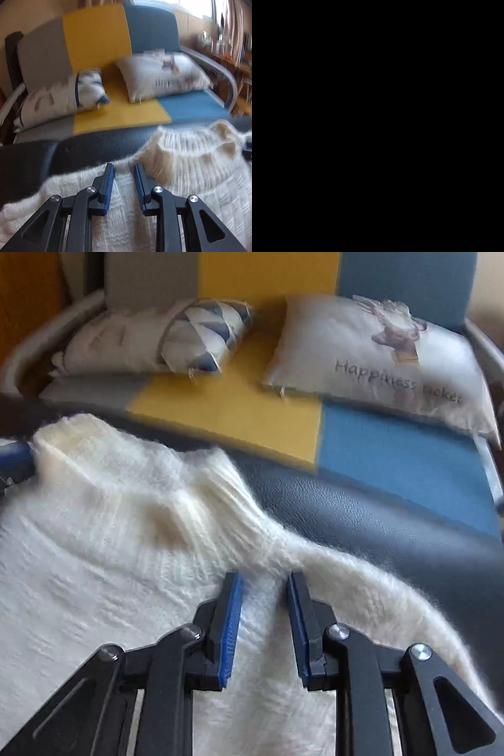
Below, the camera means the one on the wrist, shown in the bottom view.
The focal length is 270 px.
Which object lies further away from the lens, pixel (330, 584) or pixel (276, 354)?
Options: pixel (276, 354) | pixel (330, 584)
pixel (276, 354)
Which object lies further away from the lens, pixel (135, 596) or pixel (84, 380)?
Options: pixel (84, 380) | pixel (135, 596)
pixel (84, 380)
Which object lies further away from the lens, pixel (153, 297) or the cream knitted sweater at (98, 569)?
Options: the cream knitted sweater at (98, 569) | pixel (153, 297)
pixel (153, 297)
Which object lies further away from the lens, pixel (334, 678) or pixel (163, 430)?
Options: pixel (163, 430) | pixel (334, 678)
pixel (163, 430)
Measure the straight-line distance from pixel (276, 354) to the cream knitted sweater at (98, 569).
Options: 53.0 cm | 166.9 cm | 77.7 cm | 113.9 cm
53.0 cm
